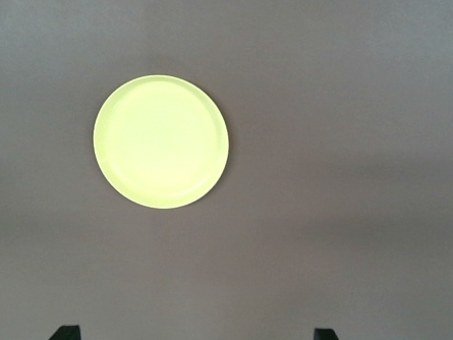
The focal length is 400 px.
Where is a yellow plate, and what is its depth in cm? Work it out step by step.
Position in the image: (160, 131)
Endpoints: (94, 142), (227, 142)
Size in pixels = 227 - 94 = 133 px
Physical size ≈ 18.3 cm
Depth = focal length × physical size / size in pixels = 400 × 18.3 / 133 = 55.0 cm
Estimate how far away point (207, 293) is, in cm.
62.6
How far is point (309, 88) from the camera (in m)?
0.53
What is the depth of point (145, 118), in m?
0.54
